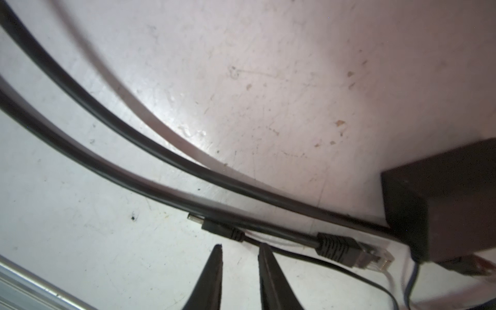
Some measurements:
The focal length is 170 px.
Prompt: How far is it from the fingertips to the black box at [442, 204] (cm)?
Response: 9.2

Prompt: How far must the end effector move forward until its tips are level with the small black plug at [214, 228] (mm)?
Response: 13

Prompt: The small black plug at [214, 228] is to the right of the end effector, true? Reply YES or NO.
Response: NO

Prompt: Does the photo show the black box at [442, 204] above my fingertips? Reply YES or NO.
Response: YES

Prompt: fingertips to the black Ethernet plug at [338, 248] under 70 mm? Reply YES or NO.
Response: YES

